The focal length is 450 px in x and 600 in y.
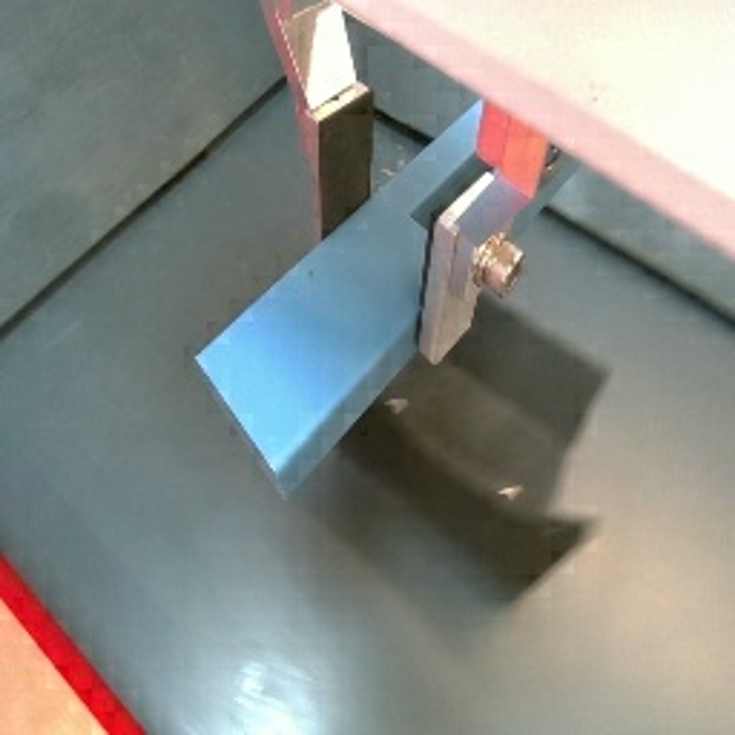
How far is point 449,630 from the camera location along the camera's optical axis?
9.02 inches

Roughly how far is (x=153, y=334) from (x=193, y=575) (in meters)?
0.127

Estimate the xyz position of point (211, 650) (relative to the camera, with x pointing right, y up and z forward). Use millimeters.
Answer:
(-73, -103, 219)

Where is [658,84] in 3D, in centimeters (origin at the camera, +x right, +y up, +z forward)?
(4.0, 2.8, 5.9)

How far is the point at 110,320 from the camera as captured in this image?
0.299 m

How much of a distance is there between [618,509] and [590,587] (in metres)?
0.043

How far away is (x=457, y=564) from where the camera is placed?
0.798 ft

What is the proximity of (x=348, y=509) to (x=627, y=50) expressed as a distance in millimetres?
217

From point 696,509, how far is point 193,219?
367mm

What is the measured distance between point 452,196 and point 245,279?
189 mm

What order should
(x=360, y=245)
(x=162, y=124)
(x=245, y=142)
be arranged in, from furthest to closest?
(x=245, y=142), (x=162, y=124), (x=360, y=245)

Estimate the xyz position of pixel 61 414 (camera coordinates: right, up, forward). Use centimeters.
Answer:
(-17.9, -2.0, 26.8)

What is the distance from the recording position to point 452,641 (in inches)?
8.92

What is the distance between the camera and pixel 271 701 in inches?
8.32

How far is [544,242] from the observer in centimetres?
35.3

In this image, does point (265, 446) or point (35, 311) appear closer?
point (265, 446)

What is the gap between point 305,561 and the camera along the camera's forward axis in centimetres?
24.0

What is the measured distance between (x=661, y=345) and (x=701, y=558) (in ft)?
0.375

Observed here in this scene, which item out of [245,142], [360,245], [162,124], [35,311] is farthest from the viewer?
[245,142]

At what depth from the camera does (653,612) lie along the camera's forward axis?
23.7 centimetres

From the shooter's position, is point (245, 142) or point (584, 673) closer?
point (584, 673)

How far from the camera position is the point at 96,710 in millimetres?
171

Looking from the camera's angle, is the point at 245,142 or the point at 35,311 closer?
the point at 35,311
